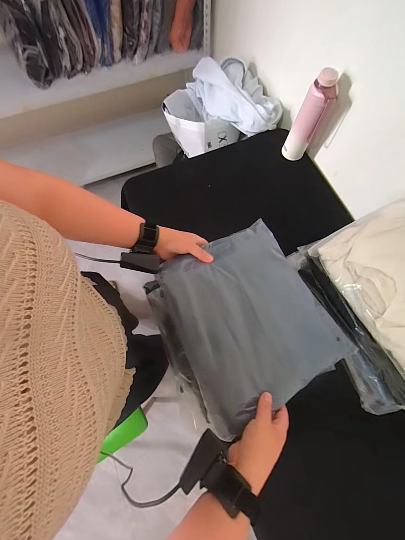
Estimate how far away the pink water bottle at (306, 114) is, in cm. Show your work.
Edge pixels: (335, 69), (284, 158)
Real size: about 30.2 cm
Size in the image = sqrt((335 - 284)^2 + (158 - 69)^2) = 103 px
Focal length: about 230 px
Depth = focal length * real size / size in the image = 230 * 30.2 / 103 = 67.4 cm
